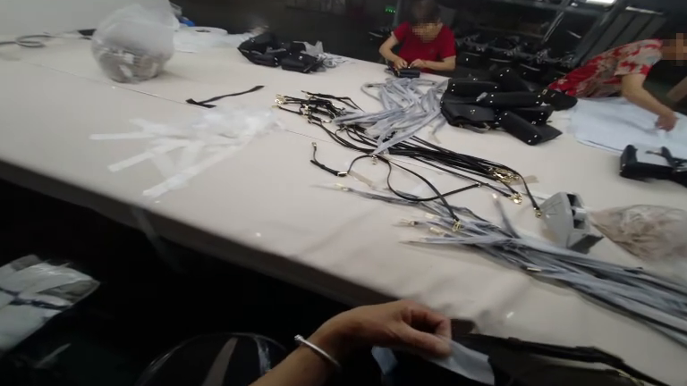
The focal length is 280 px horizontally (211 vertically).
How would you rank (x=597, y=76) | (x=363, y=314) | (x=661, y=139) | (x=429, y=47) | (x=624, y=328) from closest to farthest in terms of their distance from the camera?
(x=363, y=314) → (x=624, y=328) → (x=661, y=139) → (x=597, y=76) → (x=429, y=47)

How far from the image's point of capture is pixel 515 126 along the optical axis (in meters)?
1.115

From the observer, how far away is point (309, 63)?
160.7 cm

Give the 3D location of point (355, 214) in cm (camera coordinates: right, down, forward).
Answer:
(3.8, 7.4, 73.9)

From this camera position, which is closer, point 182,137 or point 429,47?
point 182,137

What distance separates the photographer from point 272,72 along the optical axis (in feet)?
5.125

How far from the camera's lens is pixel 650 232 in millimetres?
639

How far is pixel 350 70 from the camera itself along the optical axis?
66.18 inches

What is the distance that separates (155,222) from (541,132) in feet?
4.624

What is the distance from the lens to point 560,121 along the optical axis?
4.421 ft

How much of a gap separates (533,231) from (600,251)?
0.597ft

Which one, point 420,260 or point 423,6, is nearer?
point 420,260

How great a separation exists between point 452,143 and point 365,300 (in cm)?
83.4

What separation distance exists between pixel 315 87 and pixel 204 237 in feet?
3.649

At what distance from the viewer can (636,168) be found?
35.00 inches

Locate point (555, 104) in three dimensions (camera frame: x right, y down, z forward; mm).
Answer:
(1166, -644, 1339)

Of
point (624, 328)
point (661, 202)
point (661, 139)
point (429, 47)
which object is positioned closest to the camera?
point (624, 328)

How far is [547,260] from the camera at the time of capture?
0.607m

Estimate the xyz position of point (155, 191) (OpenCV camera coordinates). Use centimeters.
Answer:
(-49.6, -0.8, 81.6)

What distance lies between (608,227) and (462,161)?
49.9cm

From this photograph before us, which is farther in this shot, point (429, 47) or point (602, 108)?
point (429, 47)

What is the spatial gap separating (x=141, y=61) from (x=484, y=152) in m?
1.548

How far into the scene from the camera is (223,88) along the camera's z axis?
4.403 feet
